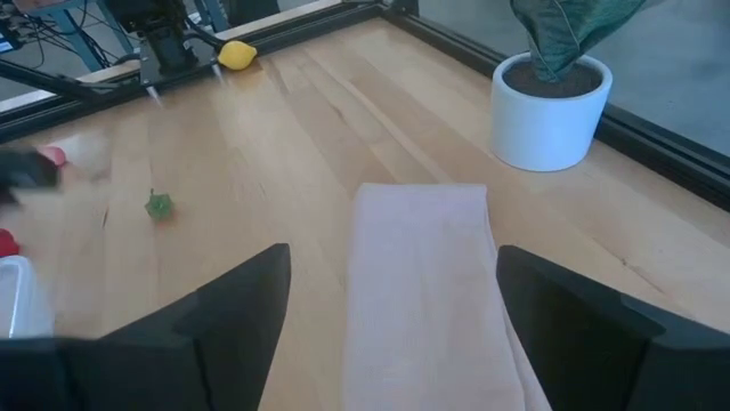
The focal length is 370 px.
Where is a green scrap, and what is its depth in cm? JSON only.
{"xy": [157, 206], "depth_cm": 37.8}
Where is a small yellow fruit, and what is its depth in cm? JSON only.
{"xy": [236, 53], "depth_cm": 59.8}
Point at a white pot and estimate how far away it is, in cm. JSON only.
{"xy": [550, 113], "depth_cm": 29.8}
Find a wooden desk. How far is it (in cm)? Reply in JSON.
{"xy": [298, 127], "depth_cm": 45.8}
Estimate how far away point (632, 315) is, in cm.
6.5
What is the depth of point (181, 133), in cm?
49.2
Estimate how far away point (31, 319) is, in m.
0.266
